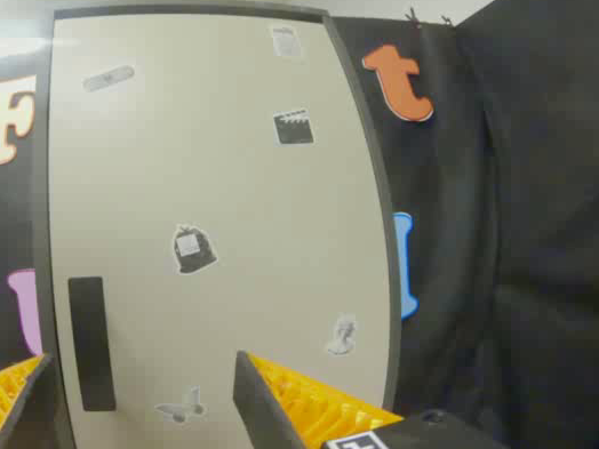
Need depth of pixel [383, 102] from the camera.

~38.2 inches

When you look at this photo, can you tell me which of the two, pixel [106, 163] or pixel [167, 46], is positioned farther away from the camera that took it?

Pixel [167, 46]

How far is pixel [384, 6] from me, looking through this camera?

~55.0 inches

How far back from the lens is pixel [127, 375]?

~10.4 inches

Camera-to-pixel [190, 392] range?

~11.1 inches

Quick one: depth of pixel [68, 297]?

~10.0 inches

